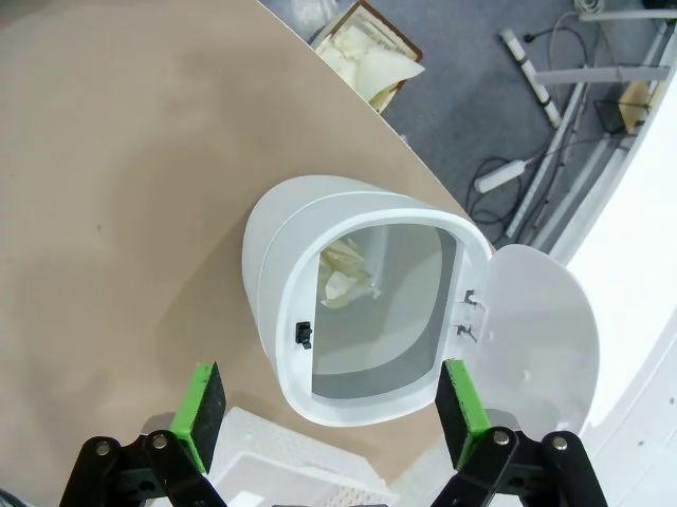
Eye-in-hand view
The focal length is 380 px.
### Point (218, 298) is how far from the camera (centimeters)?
30.5

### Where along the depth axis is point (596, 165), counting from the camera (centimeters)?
171.8

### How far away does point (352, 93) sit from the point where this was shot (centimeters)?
28.7

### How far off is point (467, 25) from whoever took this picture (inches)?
48.3

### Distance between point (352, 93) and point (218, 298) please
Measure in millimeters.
199

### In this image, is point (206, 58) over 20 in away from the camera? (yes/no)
No.

